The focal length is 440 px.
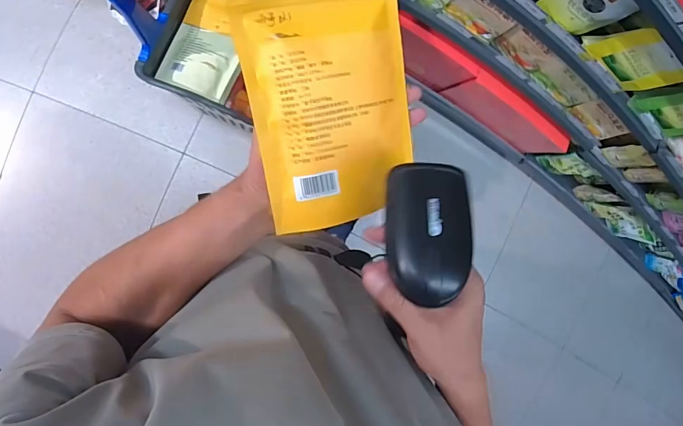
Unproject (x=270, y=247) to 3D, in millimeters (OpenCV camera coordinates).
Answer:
(-70, 33, 422)

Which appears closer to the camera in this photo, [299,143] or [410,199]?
[410,199]

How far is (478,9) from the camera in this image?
898 mm

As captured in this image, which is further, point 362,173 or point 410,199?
point 362,173

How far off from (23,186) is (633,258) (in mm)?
2458

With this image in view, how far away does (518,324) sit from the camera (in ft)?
5.357

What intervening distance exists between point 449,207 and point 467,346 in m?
0.106

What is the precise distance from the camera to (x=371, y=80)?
13.75 inches

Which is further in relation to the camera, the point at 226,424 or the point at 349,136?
the point at 349,136

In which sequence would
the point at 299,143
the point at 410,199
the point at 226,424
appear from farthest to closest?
the point at 299,143
the point at 410,199
the point at 226,424

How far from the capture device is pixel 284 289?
381 mm

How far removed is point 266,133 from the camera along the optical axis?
0.328 metres

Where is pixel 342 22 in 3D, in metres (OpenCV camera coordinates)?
(0.006, -0.153, 0.326)

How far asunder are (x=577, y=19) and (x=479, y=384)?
0.749 meters

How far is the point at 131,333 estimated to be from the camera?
35.9 centimetres

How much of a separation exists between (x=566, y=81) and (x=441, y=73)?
1.276 feet

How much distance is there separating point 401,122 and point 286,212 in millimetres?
130

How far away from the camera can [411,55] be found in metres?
1.210

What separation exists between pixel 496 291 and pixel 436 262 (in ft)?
4.632

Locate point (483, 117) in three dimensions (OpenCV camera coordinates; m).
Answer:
(0.479, -0.326, 1.391)

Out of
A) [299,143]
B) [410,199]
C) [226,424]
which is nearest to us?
[226,424]

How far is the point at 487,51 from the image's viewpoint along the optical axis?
1031 mm

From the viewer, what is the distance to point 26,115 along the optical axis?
1141 mm
